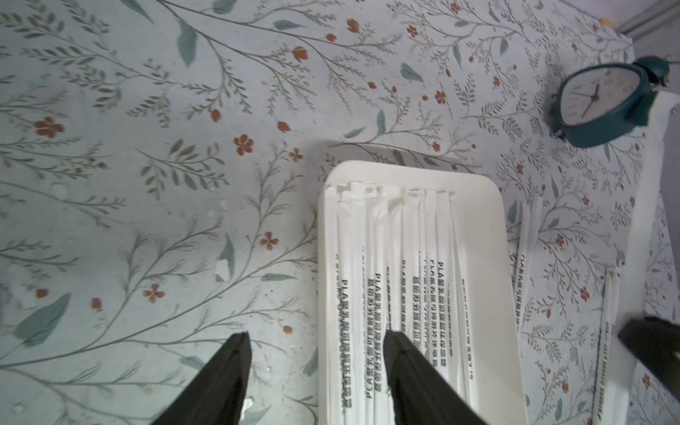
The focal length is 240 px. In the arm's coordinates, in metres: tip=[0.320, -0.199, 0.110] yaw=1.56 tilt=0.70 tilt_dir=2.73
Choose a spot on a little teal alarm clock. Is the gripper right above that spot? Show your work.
Little teal alarm clock: pixel (605, 95)
Spot straight below the gripper: (286, 298)
Error right in the picture ≈ 0.385 m
Error up in the picture ≈ 0.215 m
Picture right, in the arm's axes = (cos(yaw), sin(yaw)) = (cos(1.56), sin(1.56)) = (0.011, 1.000)
Picture up, in the arm's axes = (-sin(yaw), cos(yaw)) = (-1.000, 0.011)
Move = error right × picture right + error up × picture up = 0.385 × (0.011, 1.000) + 0.215 × (-1.000, 0.011) = (-0.211, 0.387) m
Goal = tip + move = (0.320, -0.199) + (-0.211, 0.387) = (0.109, 0.188) m
Length of the move = √((-0.211)² + 0.387²) = 0.441 m
Lined up (within 0.02 m)? 0.441 ≥ 0.02, so no
